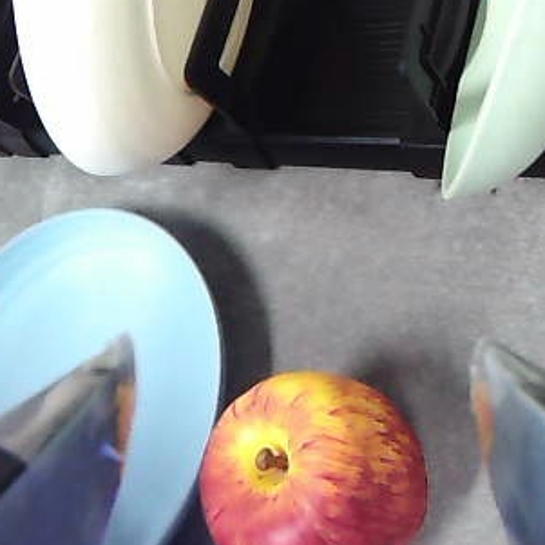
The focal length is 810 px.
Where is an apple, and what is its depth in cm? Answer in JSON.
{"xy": [315, 466], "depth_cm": 25.1}
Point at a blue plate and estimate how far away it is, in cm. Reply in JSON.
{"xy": [89, 276], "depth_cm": 43.0}
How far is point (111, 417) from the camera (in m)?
0.118
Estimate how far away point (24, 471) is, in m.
0.091
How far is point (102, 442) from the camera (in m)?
0.115
